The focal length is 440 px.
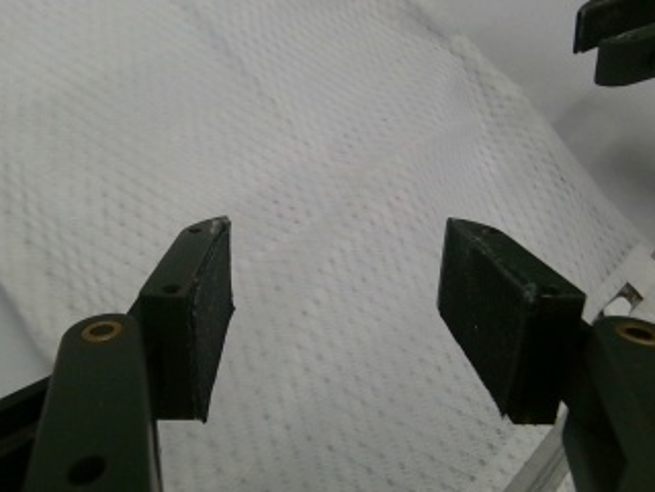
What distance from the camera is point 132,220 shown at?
0.16 m

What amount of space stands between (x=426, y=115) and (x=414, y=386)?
0.481ft

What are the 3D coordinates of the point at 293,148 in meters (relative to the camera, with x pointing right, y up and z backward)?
(-0.016, 0.045, -0.205)

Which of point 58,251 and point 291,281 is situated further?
point 291,281

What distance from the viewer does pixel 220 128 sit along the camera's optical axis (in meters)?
0.19

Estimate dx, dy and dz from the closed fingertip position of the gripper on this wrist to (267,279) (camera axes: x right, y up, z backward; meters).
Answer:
(-0.025, -0.007, -0.059)

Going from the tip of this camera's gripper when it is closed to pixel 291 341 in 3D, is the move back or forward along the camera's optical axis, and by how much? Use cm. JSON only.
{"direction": "forward", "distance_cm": 5.2}

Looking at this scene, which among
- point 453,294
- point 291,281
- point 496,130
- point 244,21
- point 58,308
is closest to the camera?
point 453,294

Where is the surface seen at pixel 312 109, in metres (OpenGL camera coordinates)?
(-0.008, 0.067, -0.219)

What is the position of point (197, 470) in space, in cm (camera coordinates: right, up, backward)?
(-4.1, -7.1, -13.6)

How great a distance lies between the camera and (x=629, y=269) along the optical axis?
256 mm

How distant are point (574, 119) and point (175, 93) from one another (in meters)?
0.25

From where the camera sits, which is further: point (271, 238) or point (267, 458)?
point (271, 238)

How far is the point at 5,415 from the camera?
0.06m

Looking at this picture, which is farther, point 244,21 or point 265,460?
point 244,21

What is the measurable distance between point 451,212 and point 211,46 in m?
0.14

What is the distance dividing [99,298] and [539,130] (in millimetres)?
263

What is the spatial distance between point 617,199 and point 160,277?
0.29m

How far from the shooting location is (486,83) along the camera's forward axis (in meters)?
0.28

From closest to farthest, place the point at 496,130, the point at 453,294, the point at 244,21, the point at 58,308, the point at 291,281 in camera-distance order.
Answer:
the point at 453,294 → the point at 58,308 → the point at 291,281 → the point at 244,21 → the point at 496,130

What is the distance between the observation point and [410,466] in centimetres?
16.2

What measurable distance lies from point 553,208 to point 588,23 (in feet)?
0.30

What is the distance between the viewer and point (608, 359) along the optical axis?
69mm

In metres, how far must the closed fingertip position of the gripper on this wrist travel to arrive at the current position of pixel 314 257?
0.07

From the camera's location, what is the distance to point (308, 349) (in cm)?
16.6

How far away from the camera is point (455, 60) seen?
0.28 meters

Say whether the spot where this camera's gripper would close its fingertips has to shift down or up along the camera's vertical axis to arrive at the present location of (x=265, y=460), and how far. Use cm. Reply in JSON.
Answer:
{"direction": "down", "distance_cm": 6.4}
